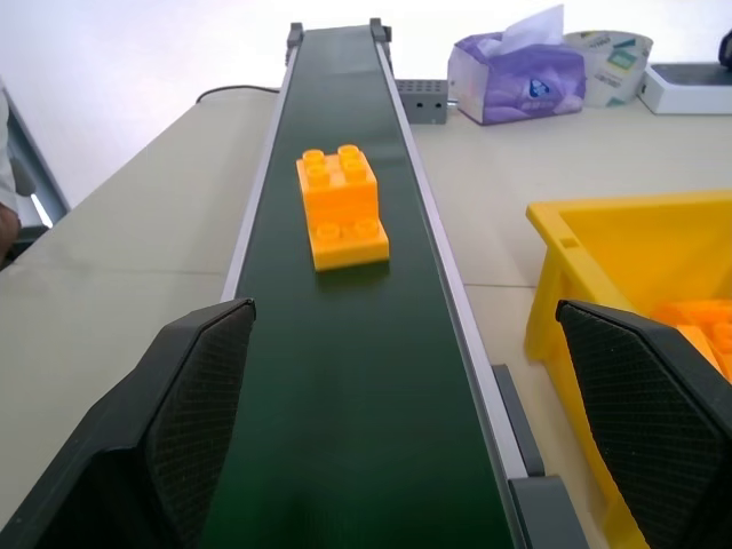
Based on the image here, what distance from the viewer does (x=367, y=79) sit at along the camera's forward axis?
0.397 metres

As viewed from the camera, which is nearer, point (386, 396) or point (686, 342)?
point (686, 342)

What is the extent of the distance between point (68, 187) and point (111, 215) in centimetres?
78.7

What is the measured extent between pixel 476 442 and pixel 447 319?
49mm

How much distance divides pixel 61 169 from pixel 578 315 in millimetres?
1158

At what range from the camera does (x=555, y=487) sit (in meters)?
0.114

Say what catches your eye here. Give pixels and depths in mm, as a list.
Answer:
- block (340, 206): 190 mm

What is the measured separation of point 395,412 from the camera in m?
0.134

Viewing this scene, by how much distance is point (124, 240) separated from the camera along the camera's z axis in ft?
1.144

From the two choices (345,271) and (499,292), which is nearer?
(345,271)

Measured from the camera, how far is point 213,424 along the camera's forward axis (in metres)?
0.076

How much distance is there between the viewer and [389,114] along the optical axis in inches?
12.90

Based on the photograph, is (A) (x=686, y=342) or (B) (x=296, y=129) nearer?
(A) (x=686, y=342)

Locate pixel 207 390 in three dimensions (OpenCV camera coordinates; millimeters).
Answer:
(-26, 19, 74)

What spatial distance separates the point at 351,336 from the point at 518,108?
1.327 ft

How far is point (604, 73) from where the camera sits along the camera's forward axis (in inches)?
19.27

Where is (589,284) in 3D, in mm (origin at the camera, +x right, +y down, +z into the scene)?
(82, 3, 166)

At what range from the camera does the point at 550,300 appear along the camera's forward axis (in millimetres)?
203
